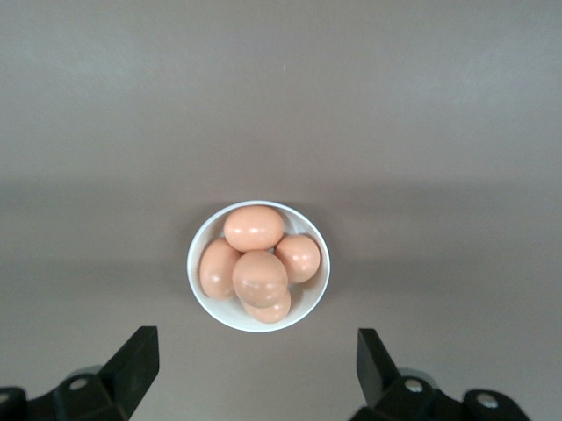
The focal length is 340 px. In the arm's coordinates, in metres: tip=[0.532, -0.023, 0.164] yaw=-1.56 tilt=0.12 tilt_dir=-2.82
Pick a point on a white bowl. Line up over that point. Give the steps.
White bowl: at (229, 311)
Spot straight below the gripper: (262, 263)
Error right in the image ≈ -0.031 m
Error up in the image ≈ -0.059 m
Image right, in the arm's axes = (cos(yaw), sin(yaw)) = (cos(-1.56), sin(-1.56)) = (0.011, -1.000)
Image up, in the arm's axes = (-sin(yaw), cos(yaw)) = (1.000, 0.011)
Move = error right × image right + error up × image up = -0.031 × (0.011, -1.000) + (-0.059) × (1.000, 0.011) = (-0.059, 0.030) m
Target = tip + move = (0.532, -0.023) + (-0.059, 0.030) = (0.473, 0.007) m
Distance to move = √((-0.059)² + 0.030²) = 0.066 m
Lined up before the move (within 0.02 m)? 0.066 ≥ 0.02, so no
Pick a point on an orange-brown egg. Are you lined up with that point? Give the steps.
Orange-brown egg: at (260, 281)
Spot straight below the gripper: (262, 263)
Error right in the image ≈ -0.002 m
Error up in the image ≈ -0.011 m
Image right, in the arm's axes = (cos(yaw), sin(yaw)) = (cos(-1.56), sin(-1.56)) = (0.011, -1.000)
Image up, in the arm's axes = (-sin(yaw), cos(yaw)) = (1.000, 0.011)
Move = error right × image right + error up × image up = -0.002 × (0.011, -1.000) + (-0.011) × (1.000, 0.011) = (-0.011, 0.002) m
Target = tip + move = (0.532, -0.023) + (-0.011, 0.002) = (0.521, -0.021) m
Distance to move = √((-0.011)² + 0.002²) = 0.011 m
Lined up (within 0.02 m)? 0.011 < 0.02, so yes
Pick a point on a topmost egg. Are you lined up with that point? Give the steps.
Topmost egg: at (252, 227)
Spot straight below the gripper: (262, 263)
Error right in the image ≈ -0.008 m
Error up in the image ≈ 0.021 m
Image right, in the arm's axes = (cos(yaw), sin(yaw)) = (cos(-1.56), sin(-1.56)) = (0.011, -1.000)
Image up, in the arm's axes = (-sin(yaw), cos(yaw)) = (1.000, 0.011)
Move = error right × image right + error up × image up = -0.008 × (0.011, -1.000) + 0.021 × (1.000, 0.011) = (0.021, 0.008) m
Target = tip + move = (0.532, -0.023) + (0.021, 0.008) = (0.553, -0.015) m
Distance to move = √(0.021² + 0.008²) = 0.022 m
Lined up (within 0.02 m)? 0.022 ≥ 0.02, so no
